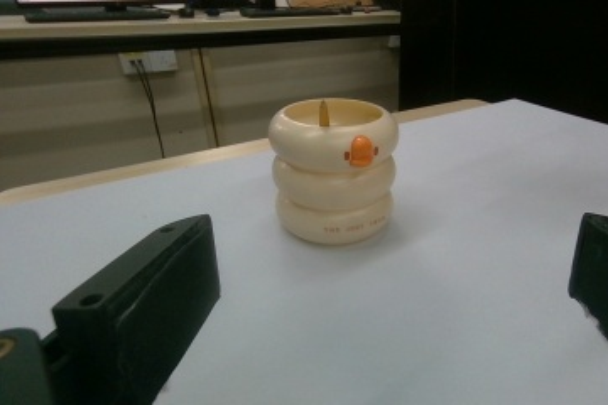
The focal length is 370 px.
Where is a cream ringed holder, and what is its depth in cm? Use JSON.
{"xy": [335, 171], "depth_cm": 26.1}
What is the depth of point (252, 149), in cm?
53.4
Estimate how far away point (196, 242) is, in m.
0.077
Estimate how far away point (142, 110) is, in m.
1.286
